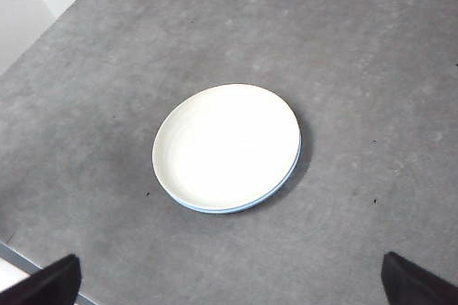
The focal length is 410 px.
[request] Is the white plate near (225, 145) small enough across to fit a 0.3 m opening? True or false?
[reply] true
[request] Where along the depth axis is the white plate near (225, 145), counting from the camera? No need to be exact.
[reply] 57 cm
